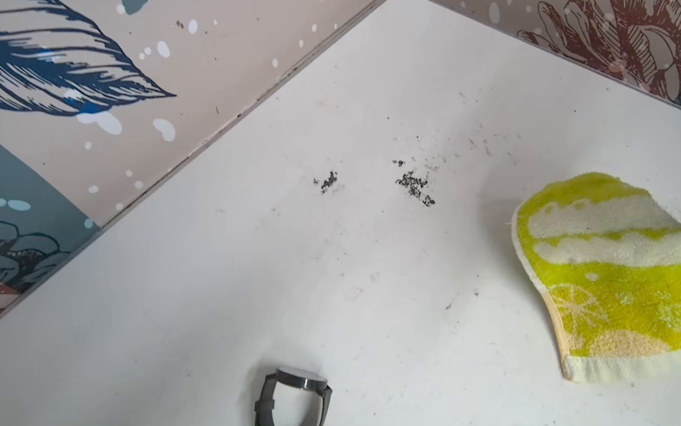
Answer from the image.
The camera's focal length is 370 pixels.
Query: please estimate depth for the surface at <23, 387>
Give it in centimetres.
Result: 32.2 cm.
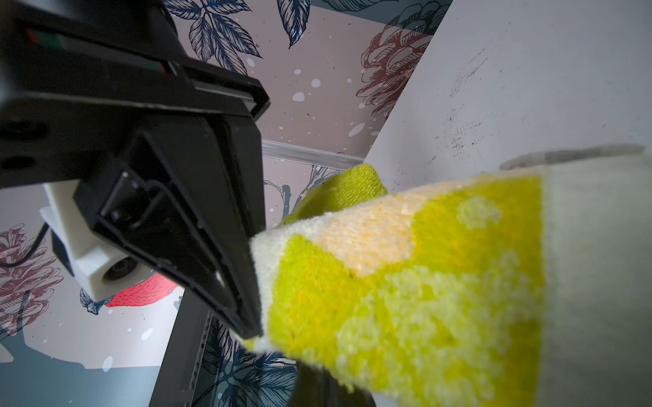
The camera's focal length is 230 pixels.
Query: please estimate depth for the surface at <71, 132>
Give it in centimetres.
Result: 5.6 cm.
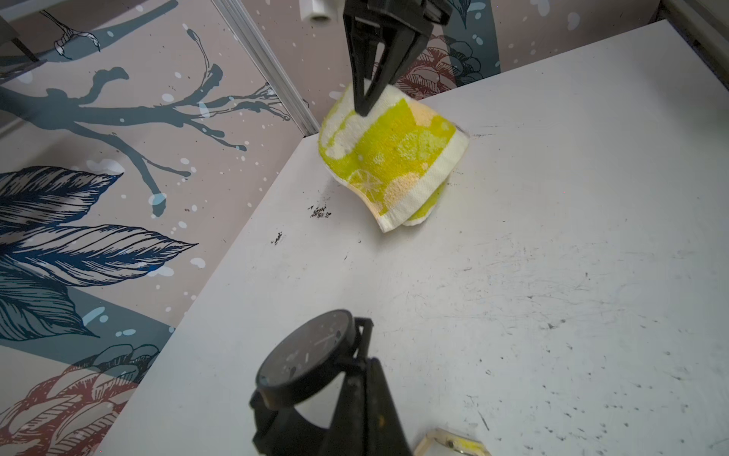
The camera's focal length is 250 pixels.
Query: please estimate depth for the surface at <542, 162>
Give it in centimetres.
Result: 30.2 cm.
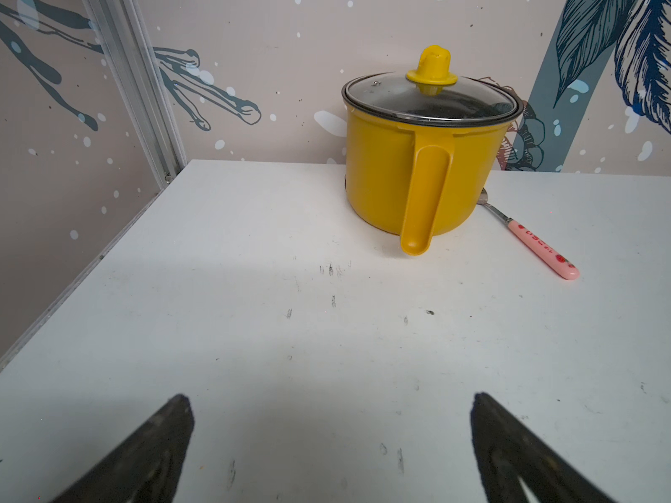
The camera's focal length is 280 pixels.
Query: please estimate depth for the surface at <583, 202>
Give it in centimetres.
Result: 37.5 cm.
